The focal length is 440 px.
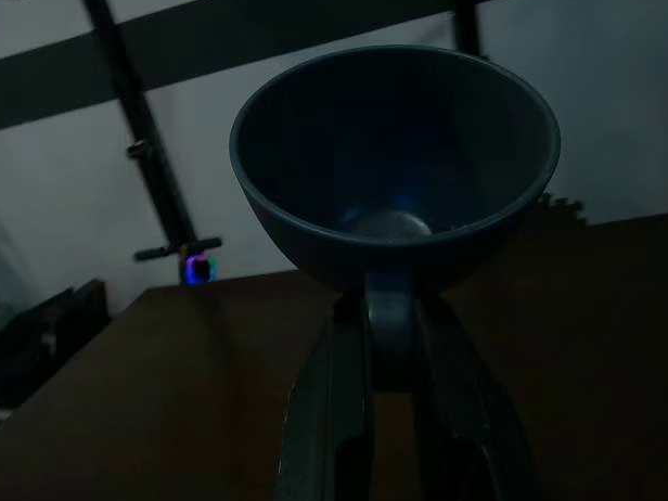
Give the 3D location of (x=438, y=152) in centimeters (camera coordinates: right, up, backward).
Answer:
(3.8, 3.6, -16.0)

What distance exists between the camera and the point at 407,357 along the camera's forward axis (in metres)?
0.09

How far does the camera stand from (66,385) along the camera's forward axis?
544 millimetres

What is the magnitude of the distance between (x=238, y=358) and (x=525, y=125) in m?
0.44

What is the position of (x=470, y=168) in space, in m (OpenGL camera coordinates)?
(0.047, 0.029, -0.153)

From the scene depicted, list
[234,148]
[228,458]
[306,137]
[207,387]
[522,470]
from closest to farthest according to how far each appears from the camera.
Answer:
[522,470], [234,148], [306,137], [228,458], [207,387]

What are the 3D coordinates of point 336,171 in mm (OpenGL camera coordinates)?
(1, 30, -165)

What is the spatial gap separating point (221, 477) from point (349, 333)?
12.34 inches

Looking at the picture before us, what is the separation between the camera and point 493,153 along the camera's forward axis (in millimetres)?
142

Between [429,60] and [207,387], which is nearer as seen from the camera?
[429,60]

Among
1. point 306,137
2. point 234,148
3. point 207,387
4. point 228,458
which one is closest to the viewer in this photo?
point 234,148

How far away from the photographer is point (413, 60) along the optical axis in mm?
143

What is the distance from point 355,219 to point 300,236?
71 millimetres

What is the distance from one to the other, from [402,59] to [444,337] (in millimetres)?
98

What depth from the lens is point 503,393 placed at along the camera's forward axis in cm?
7.8

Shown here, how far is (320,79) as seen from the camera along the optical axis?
14.0 cm

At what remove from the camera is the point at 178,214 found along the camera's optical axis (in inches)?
47.25

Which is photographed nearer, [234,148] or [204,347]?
[234,148]

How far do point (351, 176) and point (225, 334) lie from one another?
443 mm

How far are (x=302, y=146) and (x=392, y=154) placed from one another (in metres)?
0.04

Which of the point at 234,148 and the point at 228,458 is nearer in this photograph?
the point at 234,148

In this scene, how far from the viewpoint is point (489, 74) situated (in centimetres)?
13.4

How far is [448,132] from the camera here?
0.15m
